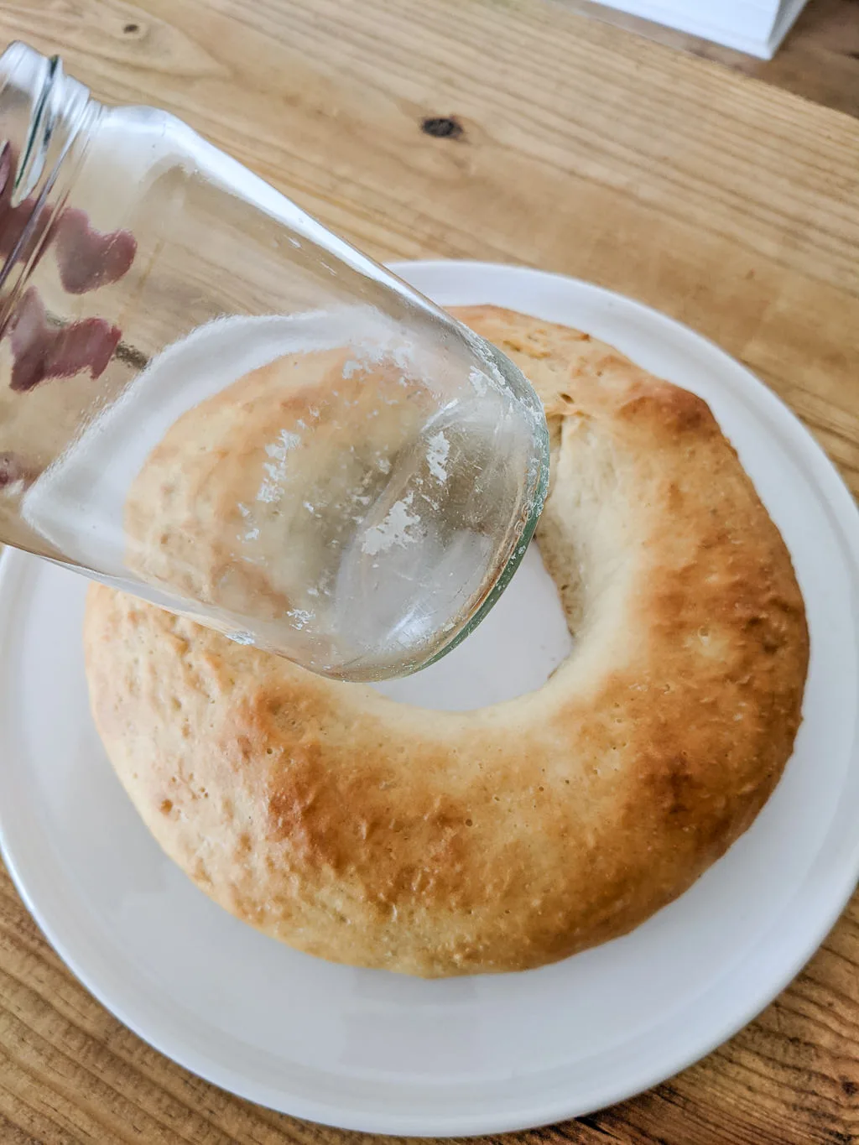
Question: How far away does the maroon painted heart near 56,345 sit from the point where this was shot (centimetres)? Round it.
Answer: Close to 31 centimetres.

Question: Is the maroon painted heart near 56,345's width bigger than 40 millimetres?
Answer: No.

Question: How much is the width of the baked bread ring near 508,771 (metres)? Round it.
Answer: 0.19 metres, roughly.

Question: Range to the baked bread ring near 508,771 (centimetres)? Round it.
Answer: The baked bread ring near 508,771 sits about 37 centimetres away.

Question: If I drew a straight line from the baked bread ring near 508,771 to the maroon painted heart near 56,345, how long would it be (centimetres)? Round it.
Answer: 17 centimetres or so.

